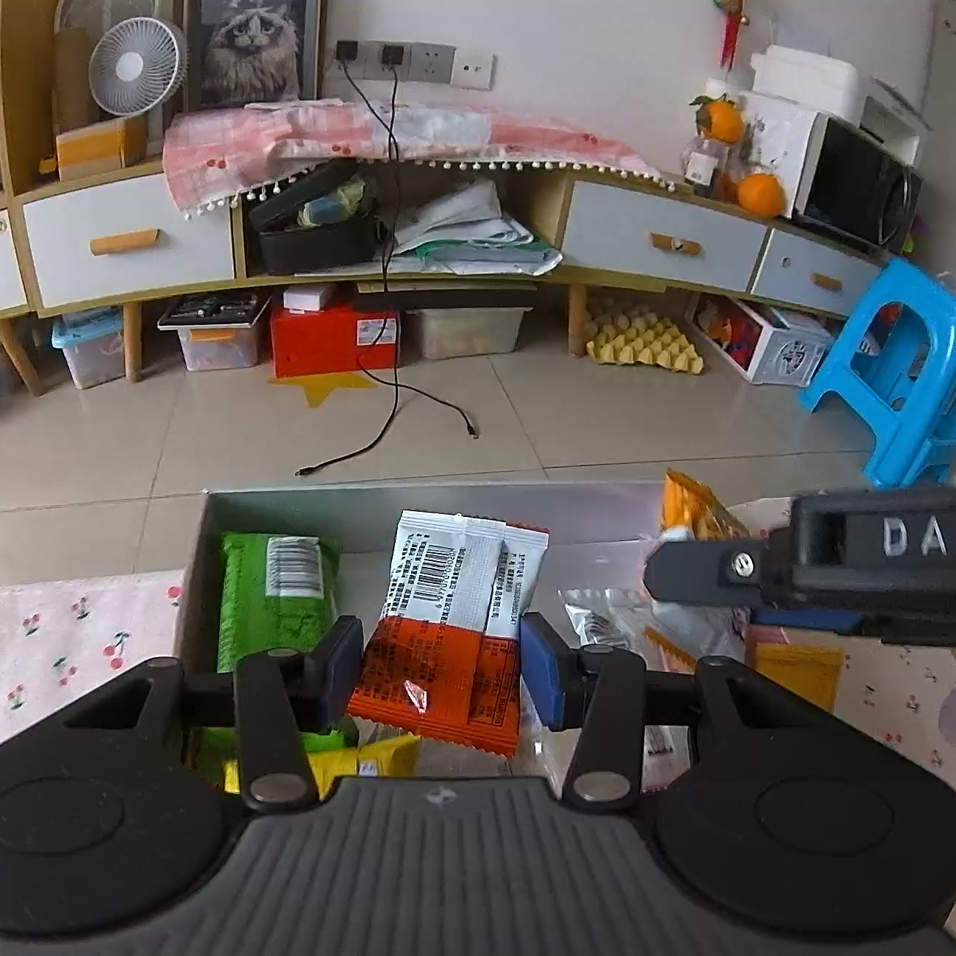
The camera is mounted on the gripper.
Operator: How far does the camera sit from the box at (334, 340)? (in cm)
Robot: 90.6cm.
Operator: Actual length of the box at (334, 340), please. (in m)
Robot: 0.216m.
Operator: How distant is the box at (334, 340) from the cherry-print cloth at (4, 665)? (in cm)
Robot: 79.9cm.
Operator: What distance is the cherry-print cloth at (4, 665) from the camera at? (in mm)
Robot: 190mm.
